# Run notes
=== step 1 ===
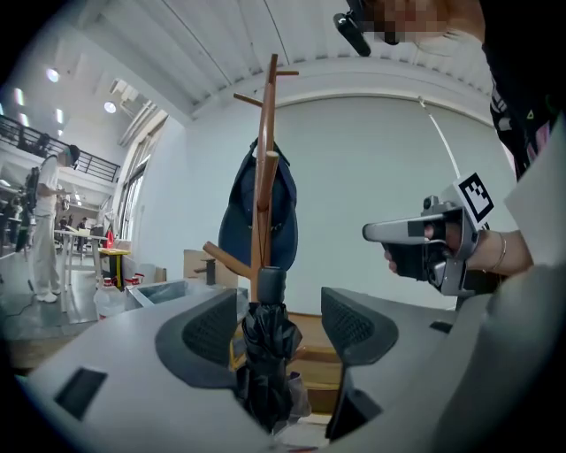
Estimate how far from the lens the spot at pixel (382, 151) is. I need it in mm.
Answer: 960mm
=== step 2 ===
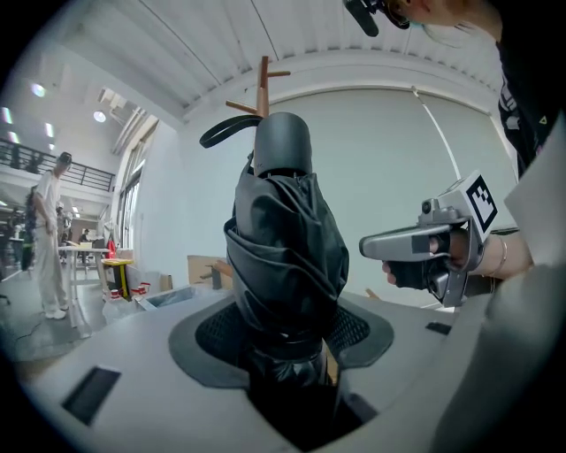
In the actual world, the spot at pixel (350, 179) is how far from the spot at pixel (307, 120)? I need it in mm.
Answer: 769mm
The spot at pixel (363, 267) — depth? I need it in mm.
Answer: 836mm
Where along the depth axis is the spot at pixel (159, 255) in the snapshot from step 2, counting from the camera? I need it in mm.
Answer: 1267mm
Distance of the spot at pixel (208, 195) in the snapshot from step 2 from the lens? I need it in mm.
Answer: 1077mm
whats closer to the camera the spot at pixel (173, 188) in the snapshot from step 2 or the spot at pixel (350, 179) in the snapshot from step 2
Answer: the spot at pixel (350, 179) in the snapshot from step 2
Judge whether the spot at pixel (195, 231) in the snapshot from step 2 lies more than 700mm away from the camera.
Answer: yes
